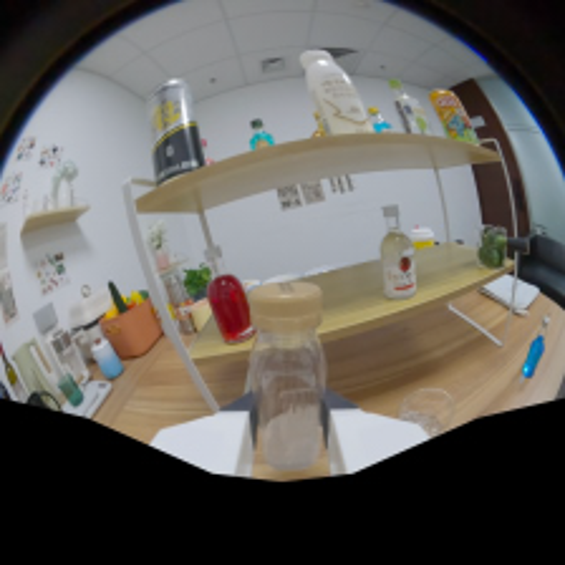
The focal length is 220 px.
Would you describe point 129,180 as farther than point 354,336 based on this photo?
No

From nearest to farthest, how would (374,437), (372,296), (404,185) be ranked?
(374,437)
(372,296)
(404,185)

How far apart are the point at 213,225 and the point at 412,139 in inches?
78.78

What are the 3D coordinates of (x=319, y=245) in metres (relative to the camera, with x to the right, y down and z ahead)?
(0.338, -0.355, 2.011)

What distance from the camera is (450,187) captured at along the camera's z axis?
179.7cm

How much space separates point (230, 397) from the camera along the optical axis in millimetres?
354

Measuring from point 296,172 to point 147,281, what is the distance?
20.6 centimetres

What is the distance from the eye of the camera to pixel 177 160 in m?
0.16

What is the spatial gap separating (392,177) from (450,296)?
7.020 ft

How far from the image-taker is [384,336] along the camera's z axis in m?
0.41

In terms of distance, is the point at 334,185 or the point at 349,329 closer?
the point at 349,329

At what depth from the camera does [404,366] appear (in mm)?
310

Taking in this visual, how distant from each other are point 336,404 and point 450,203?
2.77m

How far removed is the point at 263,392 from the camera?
96 mm

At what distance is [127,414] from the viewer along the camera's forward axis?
0.31 m

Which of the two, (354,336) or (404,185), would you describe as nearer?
(354,336)

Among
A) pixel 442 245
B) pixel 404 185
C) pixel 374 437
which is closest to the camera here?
pixel 374 437

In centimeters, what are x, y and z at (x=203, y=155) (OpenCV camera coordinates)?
(-8.0, -13.0, 18.4)

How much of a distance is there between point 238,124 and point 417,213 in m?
2.00

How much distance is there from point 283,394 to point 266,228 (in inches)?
77.08

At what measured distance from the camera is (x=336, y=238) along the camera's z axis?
6.528ft

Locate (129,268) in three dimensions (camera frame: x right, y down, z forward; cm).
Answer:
(-88.5, -9.0, 105.3)

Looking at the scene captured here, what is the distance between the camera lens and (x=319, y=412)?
0.330ft
